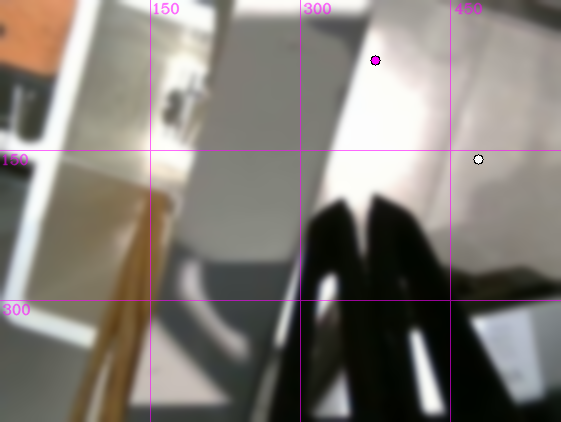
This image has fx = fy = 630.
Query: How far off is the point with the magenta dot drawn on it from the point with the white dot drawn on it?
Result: approx. 20.2 centimetres
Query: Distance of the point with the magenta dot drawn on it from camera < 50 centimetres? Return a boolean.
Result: false
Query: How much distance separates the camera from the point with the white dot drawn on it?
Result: approx. 88.8 centimetres
